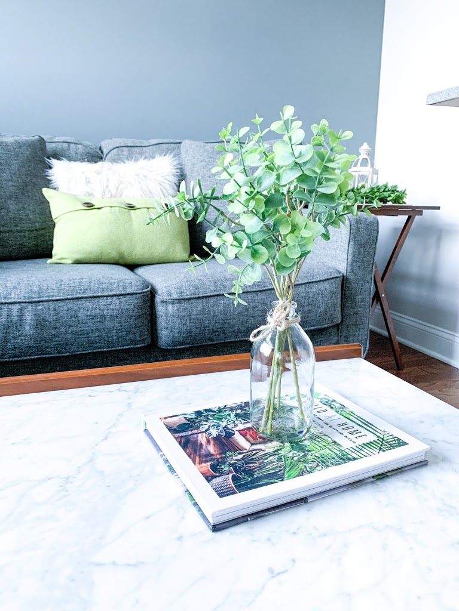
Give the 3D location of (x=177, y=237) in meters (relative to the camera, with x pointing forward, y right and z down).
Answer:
(1.79, -0.18, -0.24)

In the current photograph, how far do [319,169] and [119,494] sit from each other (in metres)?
0.44

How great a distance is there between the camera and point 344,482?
2.04ft

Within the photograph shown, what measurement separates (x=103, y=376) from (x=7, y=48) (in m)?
1.76

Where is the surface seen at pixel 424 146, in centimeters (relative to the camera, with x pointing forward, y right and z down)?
(240, 90, -74)

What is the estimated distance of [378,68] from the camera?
2.72 metres

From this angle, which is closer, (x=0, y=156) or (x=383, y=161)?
(x=0, y=156)

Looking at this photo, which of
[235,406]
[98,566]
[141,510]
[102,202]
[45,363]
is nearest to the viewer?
[98,566]

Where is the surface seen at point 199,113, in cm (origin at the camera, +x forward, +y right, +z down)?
(245, -14, -91)

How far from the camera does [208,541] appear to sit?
525mm

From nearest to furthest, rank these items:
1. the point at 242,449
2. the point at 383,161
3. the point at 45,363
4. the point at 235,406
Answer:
the point at 242,449, the point at 235,406, the point at 45,363, the point at 383,161

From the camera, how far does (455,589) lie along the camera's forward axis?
466 millimetres

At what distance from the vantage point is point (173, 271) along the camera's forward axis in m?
1.59

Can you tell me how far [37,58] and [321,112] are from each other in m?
1.38

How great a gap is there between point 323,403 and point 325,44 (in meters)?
2.33

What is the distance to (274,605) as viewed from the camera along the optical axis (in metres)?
0.45

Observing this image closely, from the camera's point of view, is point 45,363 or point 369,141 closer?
point 45,363

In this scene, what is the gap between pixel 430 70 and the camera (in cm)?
232

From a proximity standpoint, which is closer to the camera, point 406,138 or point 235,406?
point 235,406

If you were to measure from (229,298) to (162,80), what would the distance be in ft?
4.50

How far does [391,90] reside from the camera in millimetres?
2635

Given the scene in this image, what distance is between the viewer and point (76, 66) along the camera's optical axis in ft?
7.22

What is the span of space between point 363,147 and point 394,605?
84.1 inches
